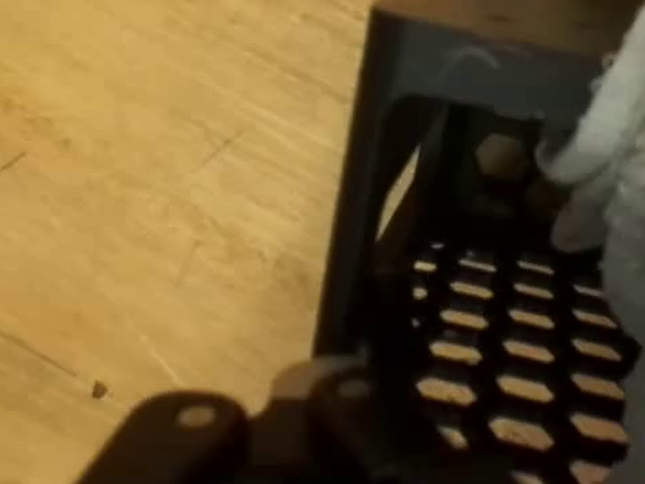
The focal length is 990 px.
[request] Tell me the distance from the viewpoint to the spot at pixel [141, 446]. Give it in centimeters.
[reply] 11.3
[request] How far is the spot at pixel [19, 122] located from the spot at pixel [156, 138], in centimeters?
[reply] 4.3
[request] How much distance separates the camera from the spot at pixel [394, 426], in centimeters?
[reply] 11.5
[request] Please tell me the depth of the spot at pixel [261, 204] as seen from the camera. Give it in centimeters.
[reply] 29.5
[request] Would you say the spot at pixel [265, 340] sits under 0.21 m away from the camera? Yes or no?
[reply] No
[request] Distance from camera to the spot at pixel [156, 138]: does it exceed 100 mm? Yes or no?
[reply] Yes
